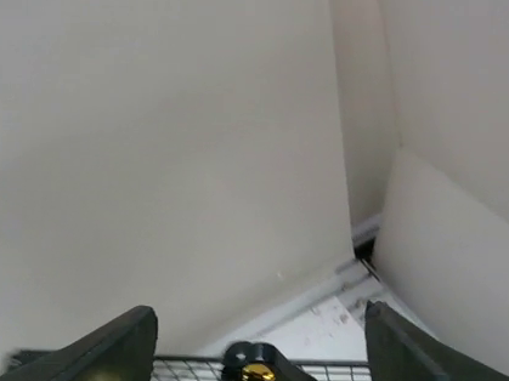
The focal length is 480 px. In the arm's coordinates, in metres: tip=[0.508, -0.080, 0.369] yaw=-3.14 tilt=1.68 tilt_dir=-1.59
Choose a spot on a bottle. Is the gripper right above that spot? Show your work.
Bottle: pixel (263, 375)
Spot straight below the gripper: (269, 341)
Offset right in the image ≈ -0.003 m
Offset up in the image ≈ -0.009 m
Image right, in the arm's axes = (cos(yaw), sin(yaw)) = (cos(-3.14), sin(-3.14)) = (-1.000, -0.002)
Image up, in the arm's axes = (-sin(yaw), cos(yaw)) = (0.002, -1.000)
Move = offset right × image right + offset up × image up = -0.003 × (-1.000, -0.002) + (-0.009) × (0.002, -1.000) = (0.003, 0.009) m
Goal = tip + move = (0.508, -0.080) + (0.003, 0.009) = (0.511, -0.071) m
Length of the move = √(0.003² + 0.009²) = 0.009 m
Lined up (within 0.02 m)? 0.009 < 0.02, so yes
